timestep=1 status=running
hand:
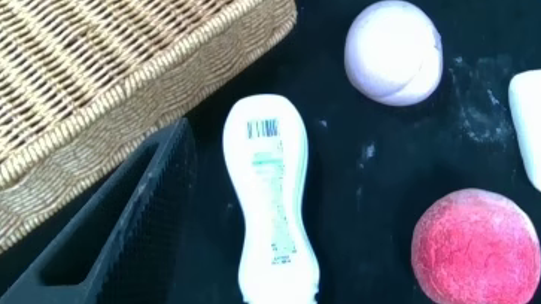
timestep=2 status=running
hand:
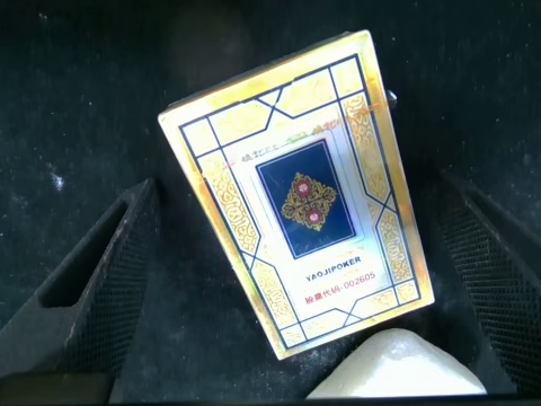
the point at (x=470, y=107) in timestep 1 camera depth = 323 mm
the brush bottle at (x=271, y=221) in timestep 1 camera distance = 258 mm
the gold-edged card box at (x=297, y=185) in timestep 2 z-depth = 107 mm
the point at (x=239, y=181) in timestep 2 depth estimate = 105 mm
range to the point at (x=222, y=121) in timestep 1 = 315 mm
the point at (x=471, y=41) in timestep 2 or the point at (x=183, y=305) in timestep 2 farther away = the point at (x=183, y=305) in timestep 2
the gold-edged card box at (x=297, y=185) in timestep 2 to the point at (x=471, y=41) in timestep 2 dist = 74 mm
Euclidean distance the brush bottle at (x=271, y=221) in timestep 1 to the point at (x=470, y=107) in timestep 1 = 167 mm
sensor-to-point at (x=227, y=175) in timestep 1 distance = 303 mm
